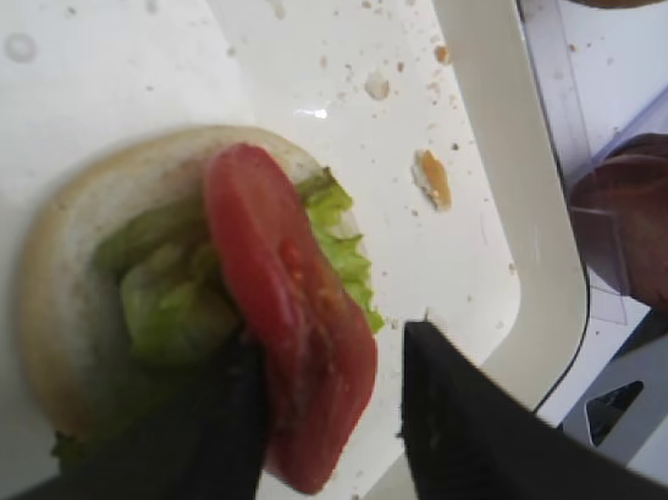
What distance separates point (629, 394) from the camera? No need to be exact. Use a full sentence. Measured from the camera, point (629, 394) is 39 cm away.
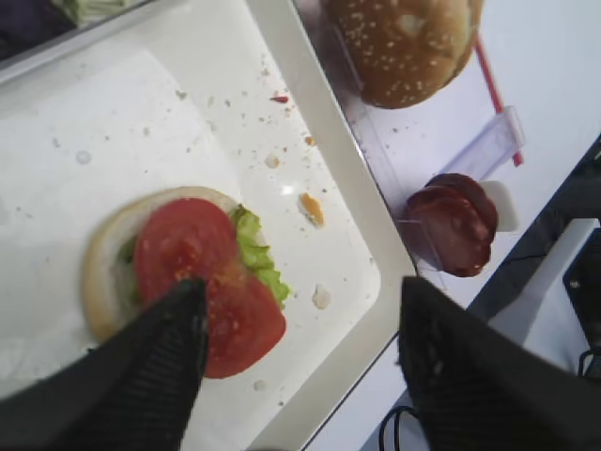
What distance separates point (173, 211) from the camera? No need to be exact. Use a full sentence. Measured from the camera, point (173, 211) is 20 cm away.
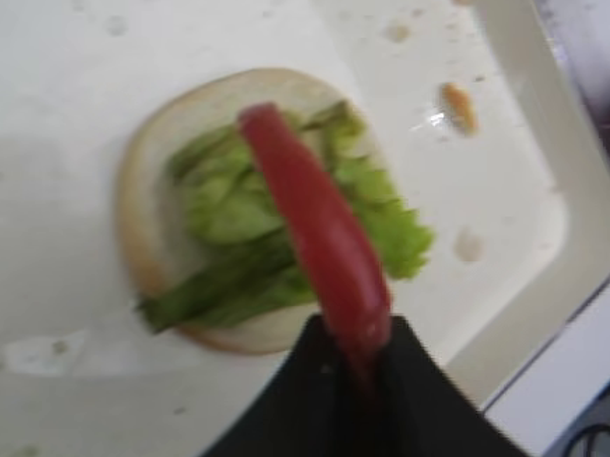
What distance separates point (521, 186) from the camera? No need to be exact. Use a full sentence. Measured from the camera, point (521, 186) is 28 cm away.
